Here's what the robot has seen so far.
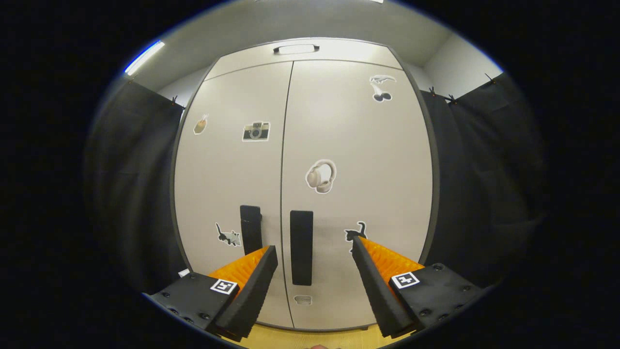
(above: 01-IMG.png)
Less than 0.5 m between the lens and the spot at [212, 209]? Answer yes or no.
yes
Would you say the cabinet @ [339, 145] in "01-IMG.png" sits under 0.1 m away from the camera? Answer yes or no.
no
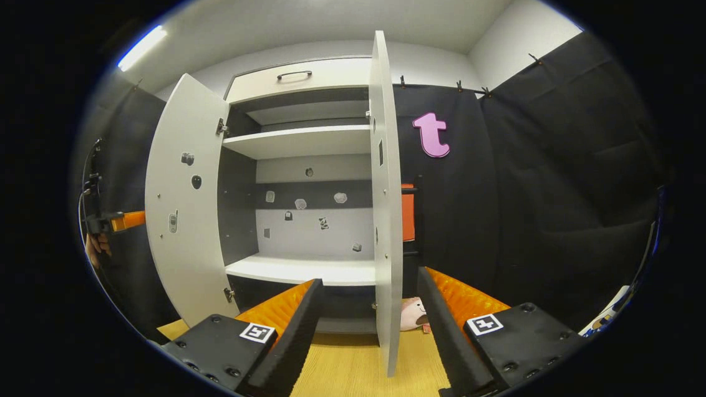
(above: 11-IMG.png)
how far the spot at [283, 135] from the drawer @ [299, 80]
0.224 m
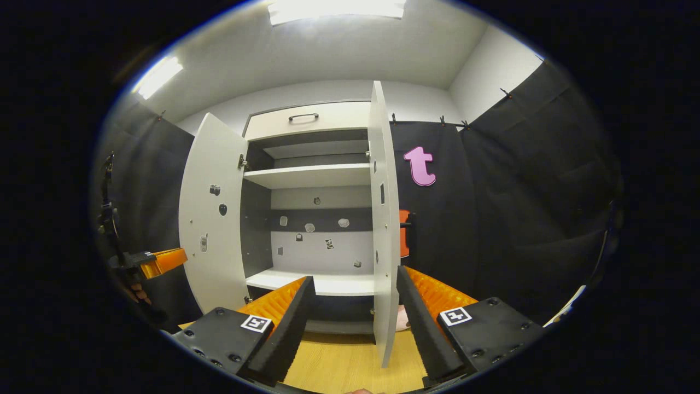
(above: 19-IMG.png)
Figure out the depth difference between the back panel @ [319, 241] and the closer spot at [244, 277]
0.283 m
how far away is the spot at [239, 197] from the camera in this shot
0.533 m
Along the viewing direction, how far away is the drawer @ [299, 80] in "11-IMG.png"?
0.511 m
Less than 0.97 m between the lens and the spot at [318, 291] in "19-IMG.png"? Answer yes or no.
yes
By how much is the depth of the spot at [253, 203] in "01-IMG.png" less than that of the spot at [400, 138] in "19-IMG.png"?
0.818 m
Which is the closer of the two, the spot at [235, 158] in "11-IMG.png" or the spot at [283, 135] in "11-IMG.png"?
the spot at [283, 135] in "11-IMG.png"
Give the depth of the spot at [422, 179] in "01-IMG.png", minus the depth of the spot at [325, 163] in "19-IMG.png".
-0.603 m
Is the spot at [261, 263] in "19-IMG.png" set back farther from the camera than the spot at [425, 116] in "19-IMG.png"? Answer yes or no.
no
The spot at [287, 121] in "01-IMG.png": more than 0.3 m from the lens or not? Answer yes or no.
no
